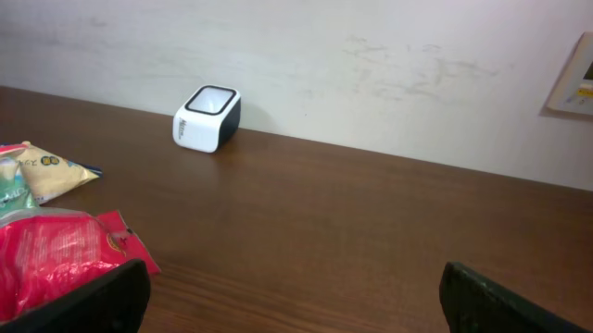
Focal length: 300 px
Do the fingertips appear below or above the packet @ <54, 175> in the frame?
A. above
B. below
B. below

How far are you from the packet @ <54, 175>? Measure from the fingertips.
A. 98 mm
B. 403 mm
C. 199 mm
B. 403 mm

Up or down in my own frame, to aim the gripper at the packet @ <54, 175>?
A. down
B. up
A. down

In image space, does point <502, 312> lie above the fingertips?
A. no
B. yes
A. no

